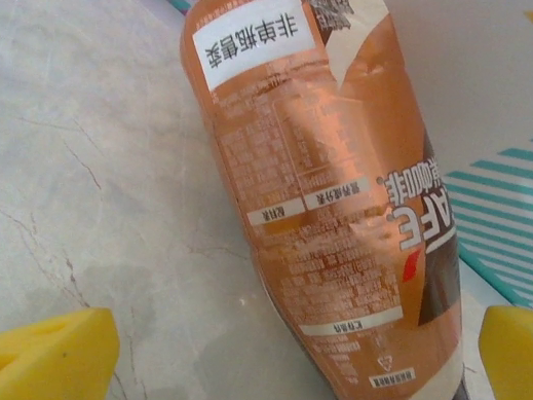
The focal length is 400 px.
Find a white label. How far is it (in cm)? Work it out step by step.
Pixel: (267, 30)
Endpoints: (200, 58), (304, 15)
Size in pixels = √((304 − 200)² + (58 − 15)²) = 113 px
Actual size ≈ 2.6 cm
Depth = focal length × actual size / size in pixels = 400 × 2.6 / 113 = 9.2 cm
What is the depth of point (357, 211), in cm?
9.0
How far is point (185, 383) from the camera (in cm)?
11.5
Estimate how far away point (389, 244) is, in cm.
9.1
